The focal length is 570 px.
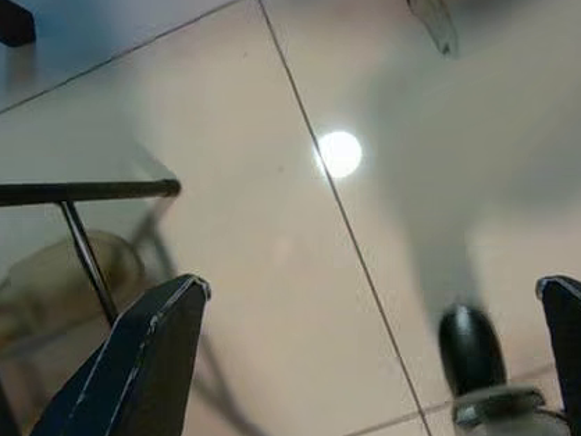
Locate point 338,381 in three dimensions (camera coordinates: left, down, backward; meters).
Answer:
(-0.059, 0.202, -0.692)

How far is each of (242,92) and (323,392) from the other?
388 mm

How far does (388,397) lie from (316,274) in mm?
173

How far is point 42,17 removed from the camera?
81.2cm

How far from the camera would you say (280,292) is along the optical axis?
0.706 meters

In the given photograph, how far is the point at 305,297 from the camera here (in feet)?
2.295

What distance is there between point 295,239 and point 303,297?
0.073 m

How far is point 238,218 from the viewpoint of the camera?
2.359 feet

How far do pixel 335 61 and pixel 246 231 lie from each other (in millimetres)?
236

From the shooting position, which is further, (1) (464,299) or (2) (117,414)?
(1) (464,299)

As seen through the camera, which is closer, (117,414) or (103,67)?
(117,414)

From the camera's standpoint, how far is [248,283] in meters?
0.715

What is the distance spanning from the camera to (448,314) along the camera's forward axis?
25.98 inches

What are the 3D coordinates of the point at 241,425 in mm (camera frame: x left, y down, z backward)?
(63, 265, -722)

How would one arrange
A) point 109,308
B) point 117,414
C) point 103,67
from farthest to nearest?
point 103,67, point 109,308, point 117,414

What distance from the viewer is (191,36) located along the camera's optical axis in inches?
28.81

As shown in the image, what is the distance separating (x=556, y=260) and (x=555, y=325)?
1.933 ft

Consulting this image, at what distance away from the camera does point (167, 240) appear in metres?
0.743

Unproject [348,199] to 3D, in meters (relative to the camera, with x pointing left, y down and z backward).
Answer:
(-0.070, -0.023, -0.684)

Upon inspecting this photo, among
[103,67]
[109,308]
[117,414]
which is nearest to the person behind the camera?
[117,414]

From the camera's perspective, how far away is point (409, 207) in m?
0.670

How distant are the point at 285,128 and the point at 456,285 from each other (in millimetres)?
283
